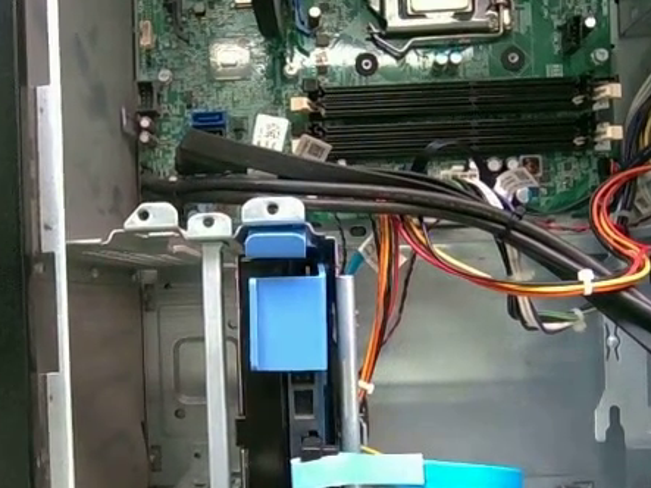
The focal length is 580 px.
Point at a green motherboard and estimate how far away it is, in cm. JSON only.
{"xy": [207, 59], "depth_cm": 30.3}
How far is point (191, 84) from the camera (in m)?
0.303
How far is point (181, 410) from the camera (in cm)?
31.7
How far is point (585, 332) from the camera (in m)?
0.310
